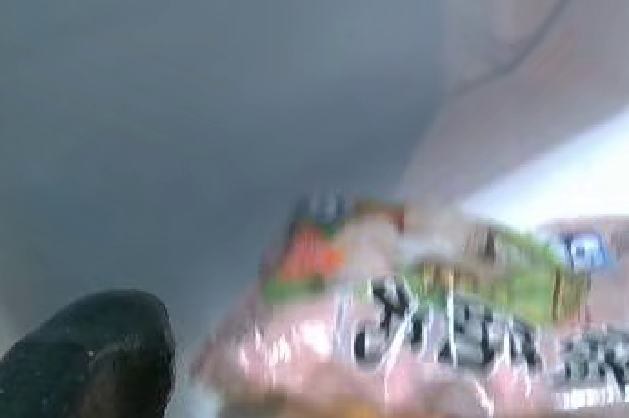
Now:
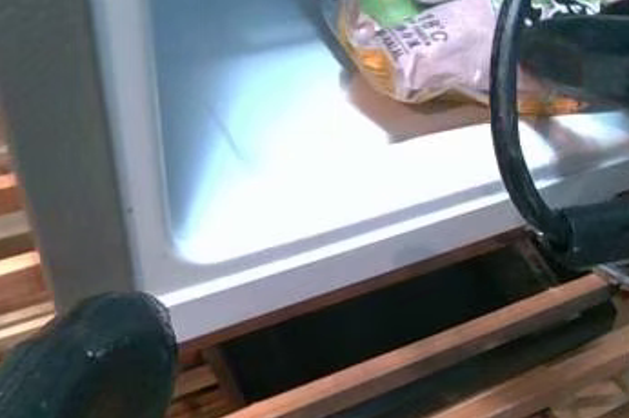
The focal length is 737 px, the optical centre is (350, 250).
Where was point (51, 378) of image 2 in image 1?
on the gripper
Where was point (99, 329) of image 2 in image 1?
on the gripper
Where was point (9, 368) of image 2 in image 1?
on the gripper
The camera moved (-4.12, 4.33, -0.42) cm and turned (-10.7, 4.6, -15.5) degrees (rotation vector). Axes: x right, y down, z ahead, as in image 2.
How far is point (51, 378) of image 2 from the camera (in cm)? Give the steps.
Match in image 1: it moves with the camera, so can't triangulate
Depth ≈ 7.1 cm
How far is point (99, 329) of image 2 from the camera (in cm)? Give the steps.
Match in image 1: it moves with the camera, so can't triangulate
Depth ≈ 8.1 cm
